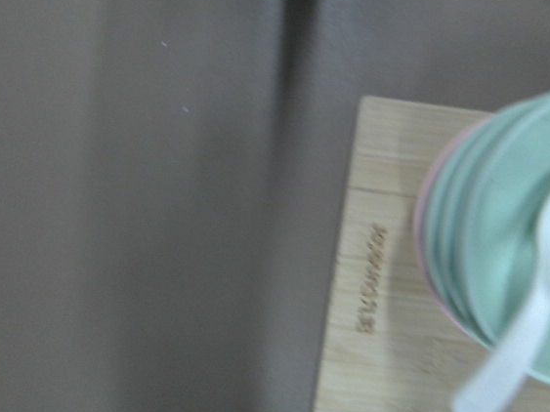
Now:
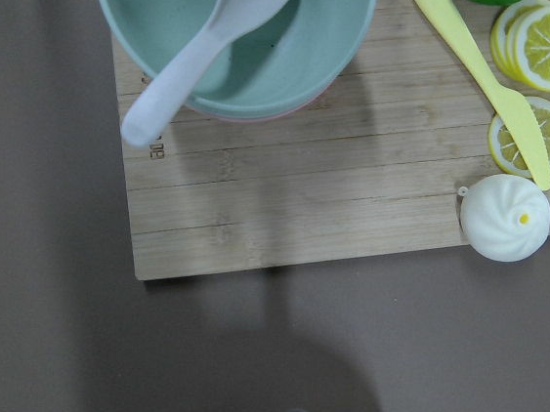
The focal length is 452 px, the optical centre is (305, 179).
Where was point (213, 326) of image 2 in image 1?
out of view
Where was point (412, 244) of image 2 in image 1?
out of view
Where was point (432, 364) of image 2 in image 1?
out of view
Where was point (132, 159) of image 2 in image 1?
[337, 327]
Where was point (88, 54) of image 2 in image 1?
[312, 197]
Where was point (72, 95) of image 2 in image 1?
[285, 237]
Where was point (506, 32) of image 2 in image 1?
out of view
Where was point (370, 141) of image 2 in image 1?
out of view
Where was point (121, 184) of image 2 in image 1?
[314, 346]
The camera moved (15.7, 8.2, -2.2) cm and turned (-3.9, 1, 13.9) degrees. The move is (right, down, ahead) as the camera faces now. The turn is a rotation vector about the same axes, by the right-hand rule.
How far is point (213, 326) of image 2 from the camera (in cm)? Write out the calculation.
In image 1: out of view, so can't triangulate
Depth ≈ 32.7 cm
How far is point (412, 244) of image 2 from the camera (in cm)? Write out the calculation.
In image 1: out of view, so can't triangulate
Depth ≈ 32.9 cm
